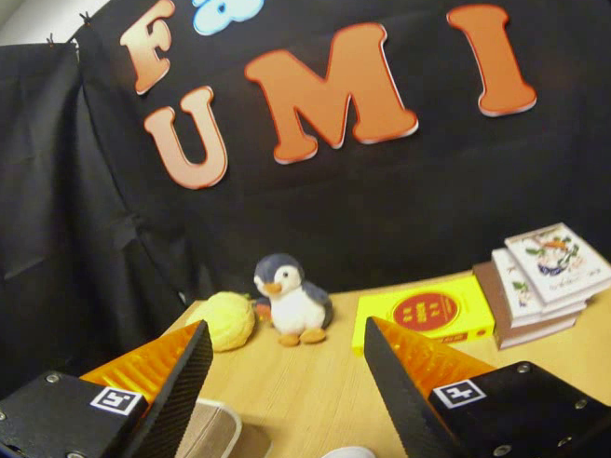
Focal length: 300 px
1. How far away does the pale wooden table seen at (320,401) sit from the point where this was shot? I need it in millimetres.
442
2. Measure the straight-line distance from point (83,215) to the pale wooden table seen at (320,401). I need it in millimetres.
1038
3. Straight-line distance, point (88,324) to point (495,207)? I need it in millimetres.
1309
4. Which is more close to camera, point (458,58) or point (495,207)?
point (458,58)
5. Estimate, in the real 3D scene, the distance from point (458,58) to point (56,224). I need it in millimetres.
1323
